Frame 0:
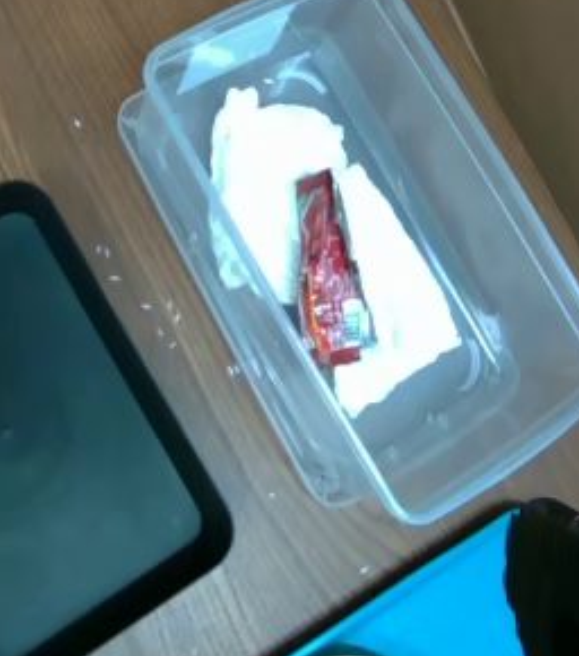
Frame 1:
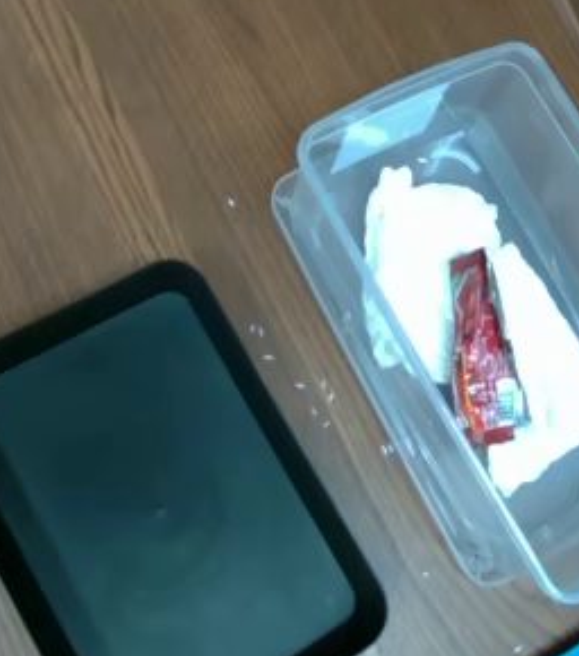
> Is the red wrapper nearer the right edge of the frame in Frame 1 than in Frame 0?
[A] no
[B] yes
[B] yes
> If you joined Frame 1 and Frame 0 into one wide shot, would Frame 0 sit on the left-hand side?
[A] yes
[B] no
[B] no
